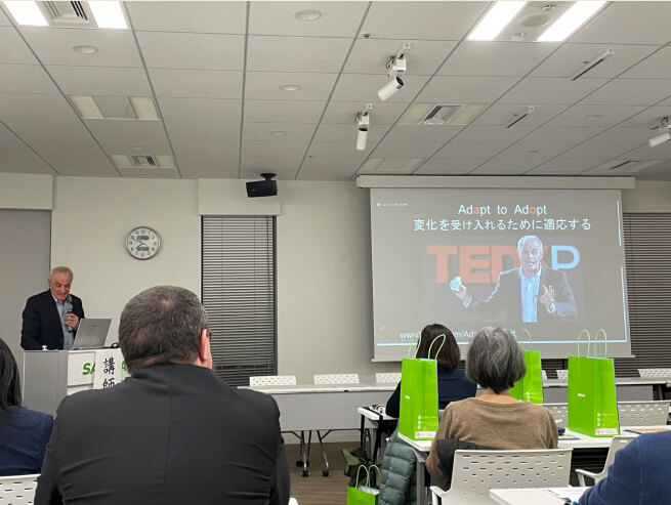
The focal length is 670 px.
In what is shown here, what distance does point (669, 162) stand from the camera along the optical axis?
8.05 m

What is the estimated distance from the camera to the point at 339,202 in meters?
8.75

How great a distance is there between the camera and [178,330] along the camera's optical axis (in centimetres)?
147

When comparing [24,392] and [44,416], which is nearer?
[44,416]

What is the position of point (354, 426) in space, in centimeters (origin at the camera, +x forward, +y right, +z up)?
(650, 19, -168)

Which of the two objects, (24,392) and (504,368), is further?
(24,392)

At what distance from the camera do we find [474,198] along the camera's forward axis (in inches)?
336

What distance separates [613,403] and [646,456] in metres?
2.55

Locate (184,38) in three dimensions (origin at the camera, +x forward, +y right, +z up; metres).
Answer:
(4.34, -0.97, 1.38)

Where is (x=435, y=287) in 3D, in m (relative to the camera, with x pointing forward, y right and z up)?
(8.35, 1.24, -0.43)

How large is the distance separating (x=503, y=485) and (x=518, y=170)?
618cm

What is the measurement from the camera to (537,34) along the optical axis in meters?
4.38

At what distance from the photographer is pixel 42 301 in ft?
19.7

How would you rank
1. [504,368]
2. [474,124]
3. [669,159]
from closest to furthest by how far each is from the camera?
1. [504,368]
2. [474,124]
3. [669,159]

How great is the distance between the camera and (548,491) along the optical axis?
237 cm

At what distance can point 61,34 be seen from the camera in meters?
4.23

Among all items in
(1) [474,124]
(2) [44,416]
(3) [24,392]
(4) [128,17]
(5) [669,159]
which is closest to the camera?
(2) [44,416]

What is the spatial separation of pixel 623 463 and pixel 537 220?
756cm

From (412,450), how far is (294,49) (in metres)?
2.70

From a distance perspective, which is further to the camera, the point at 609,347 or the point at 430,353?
the point at 609,347

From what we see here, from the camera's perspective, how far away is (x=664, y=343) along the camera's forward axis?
8992 mm

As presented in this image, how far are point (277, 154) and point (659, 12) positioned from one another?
416cm

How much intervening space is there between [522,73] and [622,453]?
418 centimetres
